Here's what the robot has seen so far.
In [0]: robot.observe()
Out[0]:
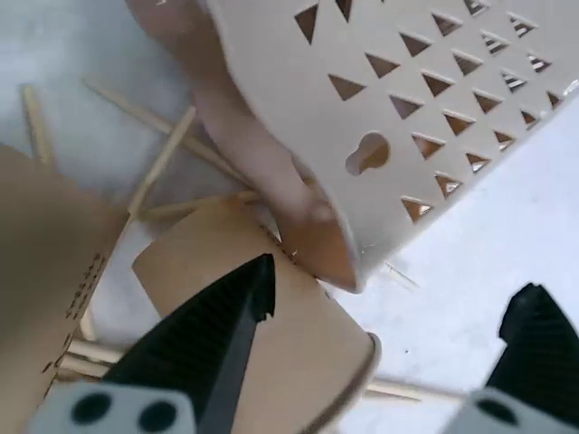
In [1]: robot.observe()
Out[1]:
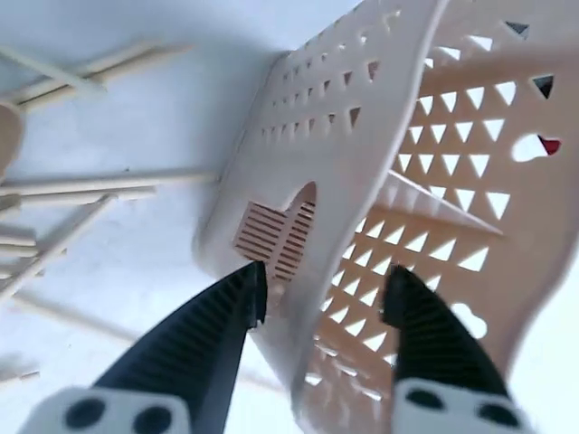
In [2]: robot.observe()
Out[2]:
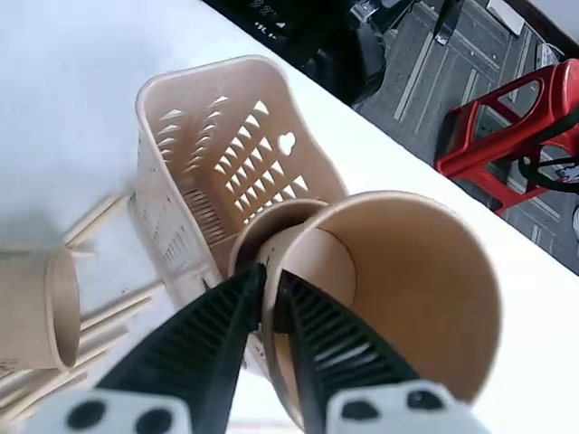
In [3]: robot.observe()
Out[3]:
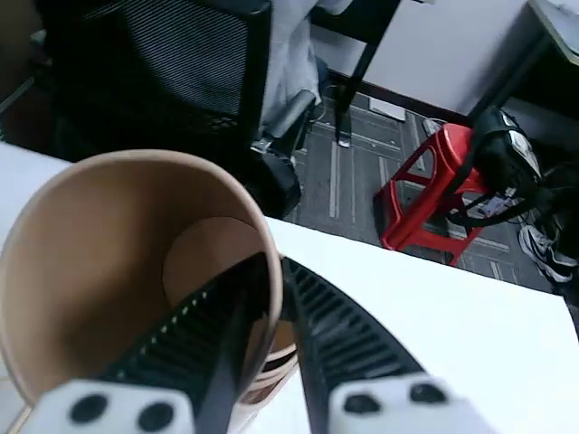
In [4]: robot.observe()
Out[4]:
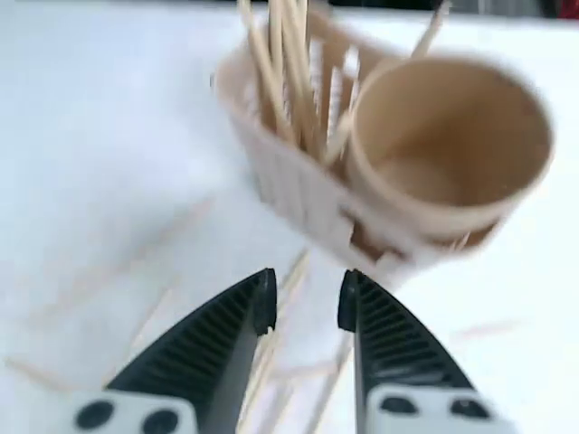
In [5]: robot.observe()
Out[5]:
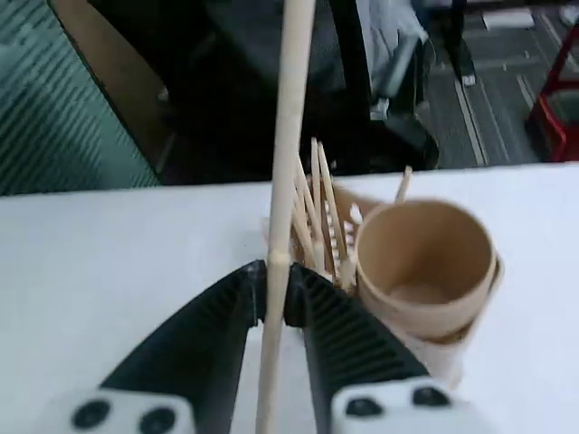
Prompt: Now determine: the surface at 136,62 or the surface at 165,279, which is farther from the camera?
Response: The surface at 136,62

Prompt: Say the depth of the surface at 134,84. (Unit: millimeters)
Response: 1153 mm

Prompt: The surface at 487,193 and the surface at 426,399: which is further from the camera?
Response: The surface at 487,193

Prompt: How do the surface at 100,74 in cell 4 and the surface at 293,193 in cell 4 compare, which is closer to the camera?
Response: The surface at 293,193 in cell 4

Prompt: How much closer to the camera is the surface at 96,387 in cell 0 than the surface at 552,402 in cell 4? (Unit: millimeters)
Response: 213 mm

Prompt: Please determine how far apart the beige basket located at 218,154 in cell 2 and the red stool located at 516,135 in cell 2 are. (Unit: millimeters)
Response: 992 mm

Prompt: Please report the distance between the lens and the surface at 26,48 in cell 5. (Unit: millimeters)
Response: 846 mm

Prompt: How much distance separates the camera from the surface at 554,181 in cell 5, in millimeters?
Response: 452 mm

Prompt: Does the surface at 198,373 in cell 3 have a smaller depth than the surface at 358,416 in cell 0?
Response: Yes

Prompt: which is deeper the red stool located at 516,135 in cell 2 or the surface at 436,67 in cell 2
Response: The surface at 436,67 in cell 2

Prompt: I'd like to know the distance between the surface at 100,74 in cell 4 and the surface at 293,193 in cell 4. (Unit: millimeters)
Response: 244 mm

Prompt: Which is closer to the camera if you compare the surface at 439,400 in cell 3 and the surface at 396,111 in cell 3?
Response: The surface at 439,400 in cell 3

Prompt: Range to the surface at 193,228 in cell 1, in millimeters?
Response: 244 mm

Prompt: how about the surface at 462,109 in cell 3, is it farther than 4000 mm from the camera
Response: No

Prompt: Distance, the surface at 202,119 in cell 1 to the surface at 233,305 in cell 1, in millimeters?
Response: 154 mm

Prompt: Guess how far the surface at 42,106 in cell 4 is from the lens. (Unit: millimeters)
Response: 381 mm

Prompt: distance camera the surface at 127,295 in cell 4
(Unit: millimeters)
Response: 326 mm

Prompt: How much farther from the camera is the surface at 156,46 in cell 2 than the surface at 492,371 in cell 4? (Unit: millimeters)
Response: 60 mm

